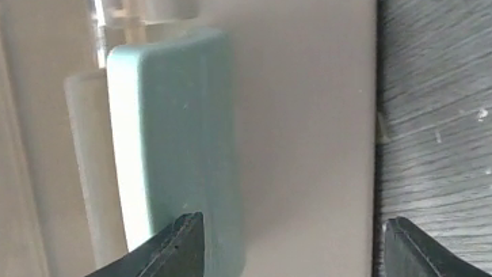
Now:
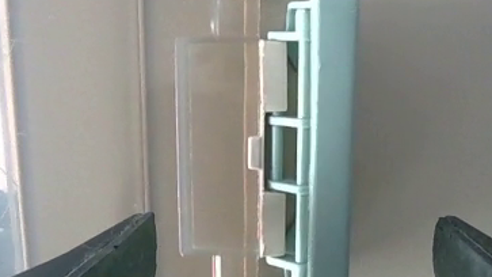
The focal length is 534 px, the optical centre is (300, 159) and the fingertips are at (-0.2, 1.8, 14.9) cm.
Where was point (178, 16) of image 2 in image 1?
[45, 52]
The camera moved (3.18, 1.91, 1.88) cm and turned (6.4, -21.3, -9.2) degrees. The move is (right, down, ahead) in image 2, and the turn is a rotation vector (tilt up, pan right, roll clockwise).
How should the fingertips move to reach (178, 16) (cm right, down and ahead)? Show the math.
Match in image 1: (45, 52)
Lens distortion: small
With the camera's turn undone = (45, 52) rotated by (-6.4, 21.3, 9.2) degrees = (275, 100)
Parallax in x = 275 - 178 = 97 px
Pixels from centre = 275 - 300 = -25 px
Depth = (focal length * move right - pixels from centre * move ahead) / parallax = (534 * 3.18 - (-25) * 1.88) / 97 = (1698.12 - (-47)) / 97 = 1745.12 / 97 = 18.0 cm
Right of the camera = (x - centre x) * depth / focal length = (178 - 300) * 18.0 / 534 = -4.1 cm
Down from the camera = (y - centre y) * depth / focal length = (16 - 159) * 18.0 / 534 = -4.8 cm
Offset = (right, down, depth) - fingertips = (-4.1, -4.8, 18.0) - (-0.2, 1.8, 14.9) = (-3.9, -6.6, 3.1) cm
Between the fingers? no
